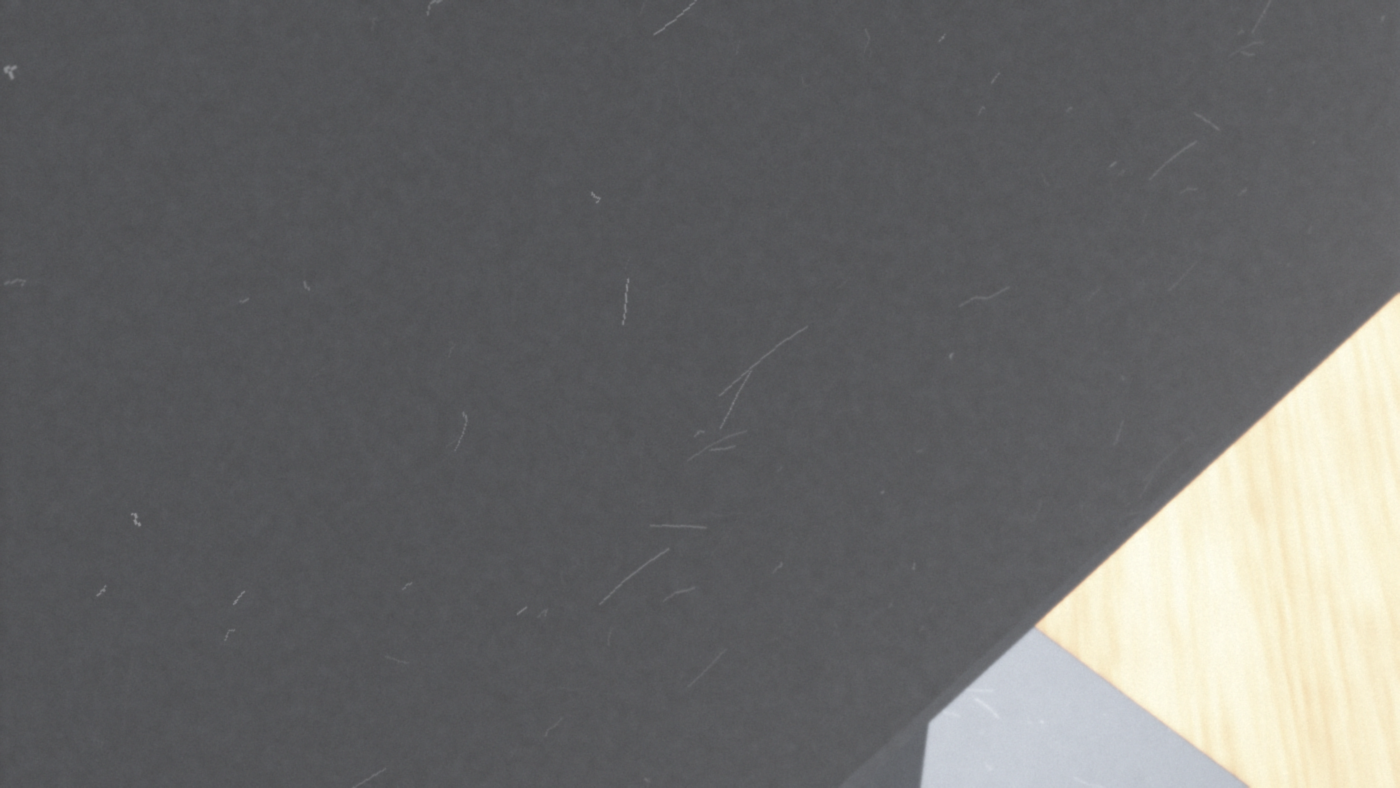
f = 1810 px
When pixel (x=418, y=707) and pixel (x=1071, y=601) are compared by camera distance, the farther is pixel (x=1071, y=601).
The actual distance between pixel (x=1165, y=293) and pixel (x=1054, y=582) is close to 9.2cm.
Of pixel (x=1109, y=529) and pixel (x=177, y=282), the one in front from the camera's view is pixel (x=177, y=282).
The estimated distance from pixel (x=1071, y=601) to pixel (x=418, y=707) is 35.9cm.
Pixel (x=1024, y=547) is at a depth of 44.0cm.
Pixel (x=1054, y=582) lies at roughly 47.0cm from the camera.
